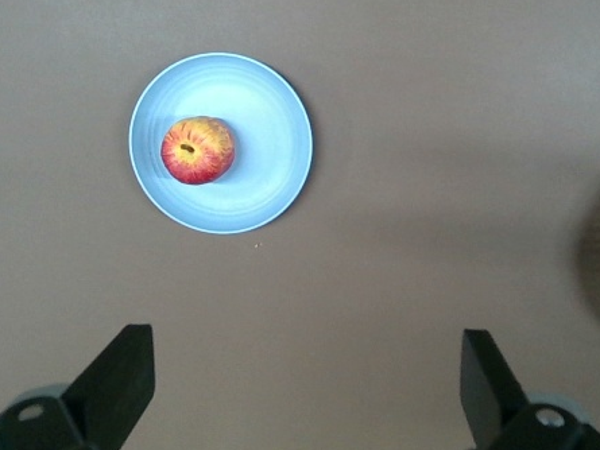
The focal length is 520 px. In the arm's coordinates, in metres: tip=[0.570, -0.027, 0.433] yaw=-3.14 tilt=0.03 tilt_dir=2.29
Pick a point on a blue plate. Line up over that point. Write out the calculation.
Blue plate: at (259, 187)
Going straight down, the gripper lands at: (324, 173)
Error right in the image ≈ -0.073 m
Error up in the image ≈ -0.014 m
Image right, in the arm's axes = (cos(yaw), sin(yaw)) = (cos(-3.14), sin(-3.14)) = (-1.000, -0.002)
Image up, in the arm's axes = (-sin(yaw), cos(yaw)) = (0.002, -1.000)
Move = error right * image right + error up * image up = -0.073 * (-1.000, -0.002) + (-0.014) * (0.002, -1.000) = (0.073, 0.014) m
New position = tip + move = (0.570, -0.027) + (0.073, 0.014) = (0.643, -0.013) m
Length of the move = sqrt(0.073^2 + 0.014^2) = 0.074 m
Lined up already (within 0.02 m)? 0.074 >= 0.02, so no
